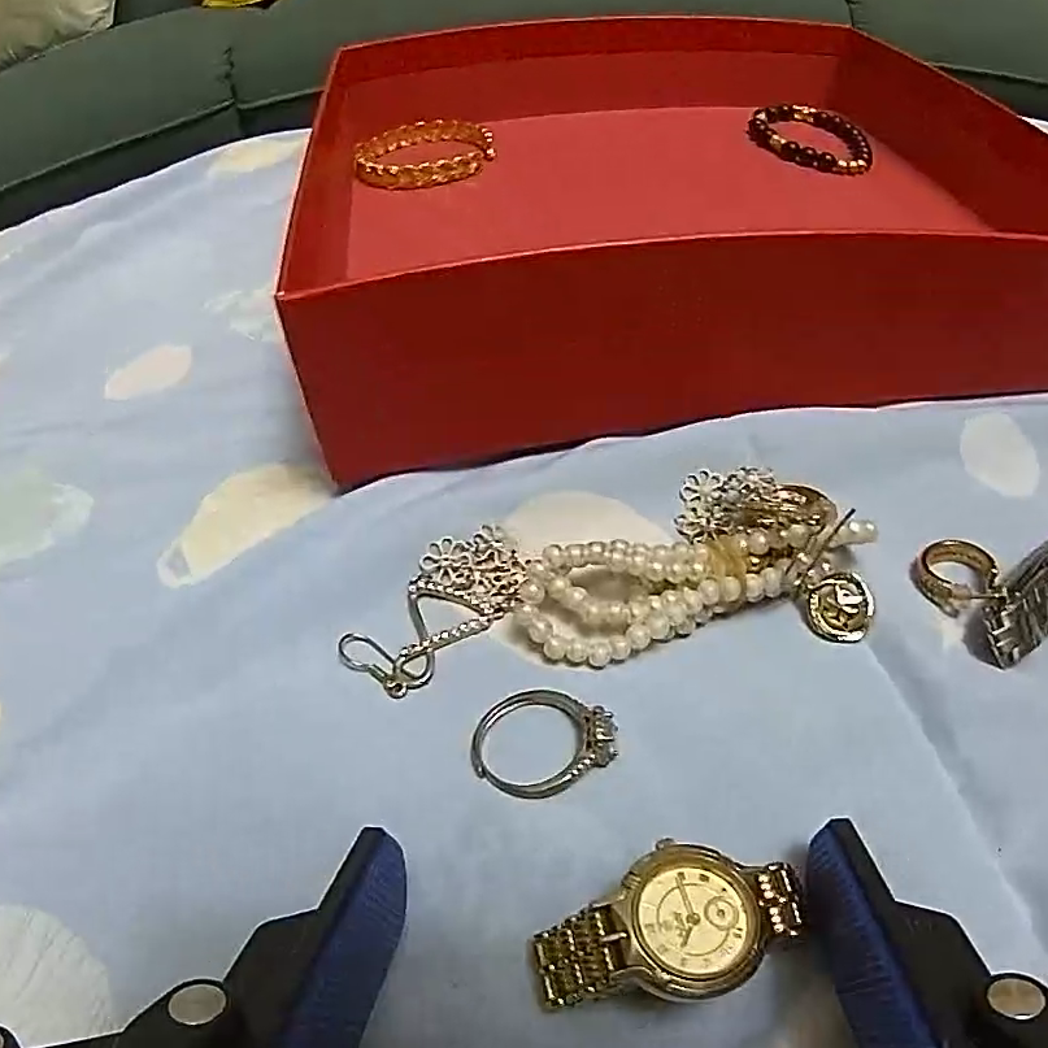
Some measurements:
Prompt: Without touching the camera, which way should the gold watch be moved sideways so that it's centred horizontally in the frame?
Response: left

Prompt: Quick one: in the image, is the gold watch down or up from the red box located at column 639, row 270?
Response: down

